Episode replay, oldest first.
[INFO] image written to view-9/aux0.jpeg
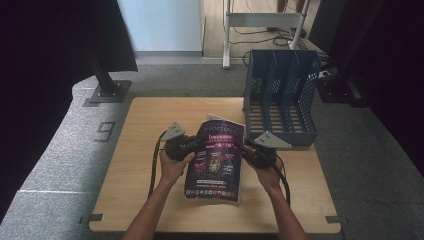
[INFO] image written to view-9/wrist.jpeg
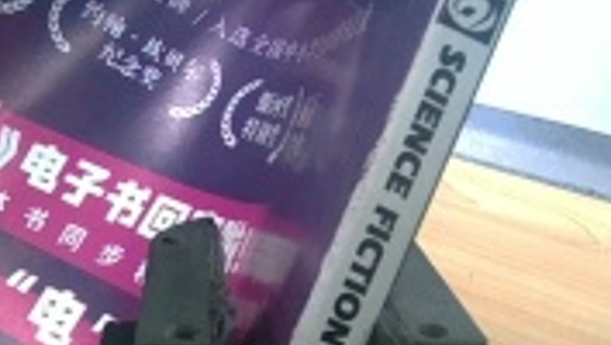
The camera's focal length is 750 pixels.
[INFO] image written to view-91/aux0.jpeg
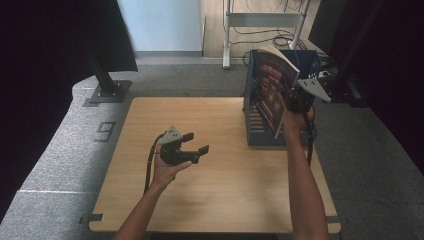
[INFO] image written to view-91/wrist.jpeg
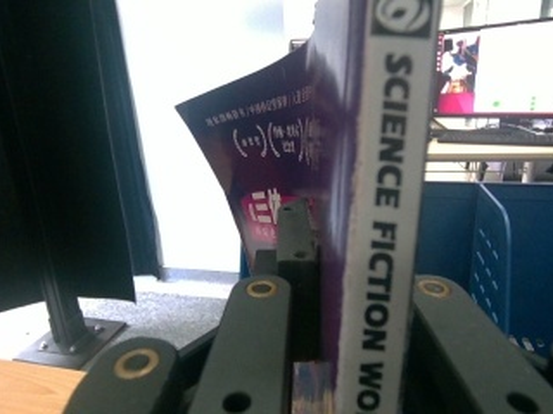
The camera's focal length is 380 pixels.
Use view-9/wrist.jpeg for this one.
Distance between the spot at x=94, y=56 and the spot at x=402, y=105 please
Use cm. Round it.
That's roughly 10 cm.
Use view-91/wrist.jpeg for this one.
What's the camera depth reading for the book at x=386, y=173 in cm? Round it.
Around 5 cm.
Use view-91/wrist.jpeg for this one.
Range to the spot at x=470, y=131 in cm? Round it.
Somewhere near 151 cm.
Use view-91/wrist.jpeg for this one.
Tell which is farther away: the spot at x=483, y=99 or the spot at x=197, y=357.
The spot at x=483, y=99, by depth.
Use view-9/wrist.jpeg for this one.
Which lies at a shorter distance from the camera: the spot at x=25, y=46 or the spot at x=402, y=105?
It looks like the spot at x=402, y=105 is nearer.
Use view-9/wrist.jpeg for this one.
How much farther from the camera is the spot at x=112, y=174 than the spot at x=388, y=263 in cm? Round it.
Estimated 9 cm.
